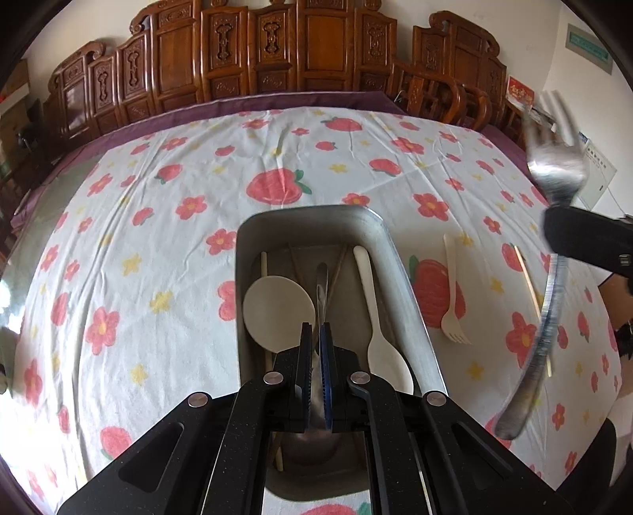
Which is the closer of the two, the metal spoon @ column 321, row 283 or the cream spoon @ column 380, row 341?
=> cream spoon
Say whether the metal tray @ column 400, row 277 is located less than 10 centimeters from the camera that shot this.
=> No.
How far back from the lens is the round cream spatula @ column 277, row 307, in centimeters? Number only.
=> 17.7
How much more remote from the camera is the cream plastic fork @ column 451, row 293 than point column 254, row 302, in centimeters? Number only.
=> 4.8
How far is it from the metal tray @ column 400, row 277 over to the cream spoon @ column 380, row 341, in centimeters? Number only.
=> 5.4
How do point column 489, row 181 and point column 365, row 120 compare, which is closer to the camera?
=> point column 489, row 181
